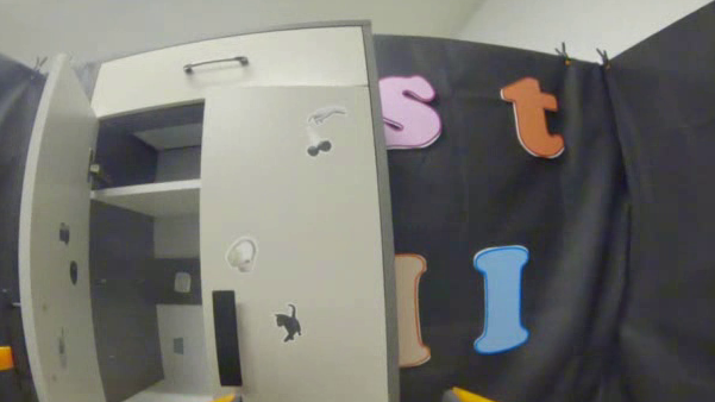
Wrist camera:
<question>From where this photo was taken, how far away is the shelf at [154, 198] in m? Return JSON.</question>
<answer>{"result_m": 0.628}</answer>
<question>How much distance separates the camera from the cabinet at [223, 58] in m? Return JSON.</question>
<answer>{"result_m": 0.606}</answer>
<question>Estimate the camera's range to the spot at [485, 355]. In m, please. Return JSON.</question>
<answer>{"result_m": 0.862}</answer>
<question>which is deeper the spot at [89, 70] or the spot at [209, 209]
Return JSON.</question>
<answer>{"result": "spot at [89, 70]"}</answer>
<question>How far away from the viewer does the spot at [290, 325] sit in m? Return JSON.</question>
<answer>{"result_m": 0.477}</answer>
